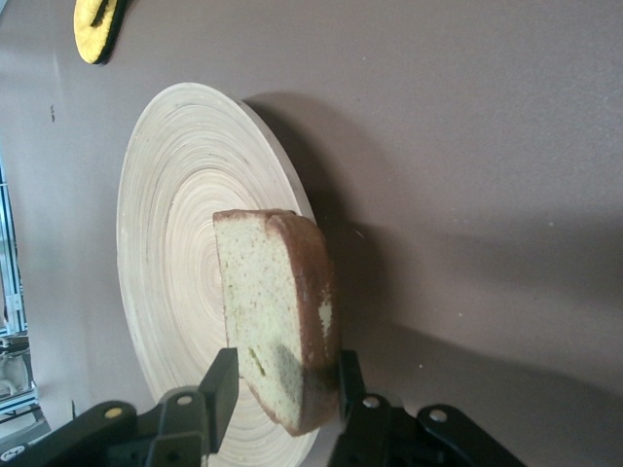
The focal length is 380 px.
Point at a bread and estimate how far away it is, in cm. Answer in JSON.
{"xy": [277, 311], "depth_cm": 17.7}
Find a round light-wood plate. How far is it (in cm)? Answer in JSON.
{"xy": [175, 195], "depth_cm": 33.7}
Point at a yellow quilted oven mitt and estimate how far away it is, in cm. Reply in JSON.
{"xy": [97, 24], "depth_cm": 43.8}
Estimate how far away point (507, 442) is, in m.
0.172
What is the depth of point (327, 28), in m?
0.220
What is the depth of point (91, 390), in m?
0.709
